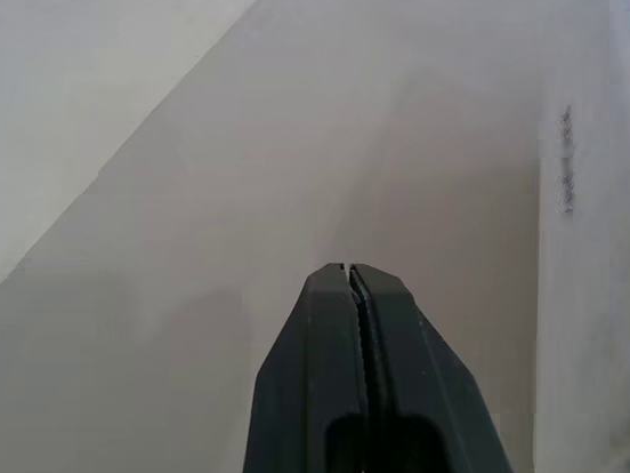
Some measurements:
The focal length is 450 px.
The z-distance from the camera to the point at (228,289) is 5 inches.
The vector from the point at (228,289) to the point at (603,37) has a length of 5 inches.
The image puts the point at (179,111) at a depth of 7 inches.
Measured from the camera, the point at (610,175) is 4 inches away.
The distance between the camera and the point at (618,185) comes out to 4 inches.
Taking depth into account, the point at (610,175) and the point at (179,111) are 6 inches apart.
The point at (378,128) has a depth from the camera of 7 inches.
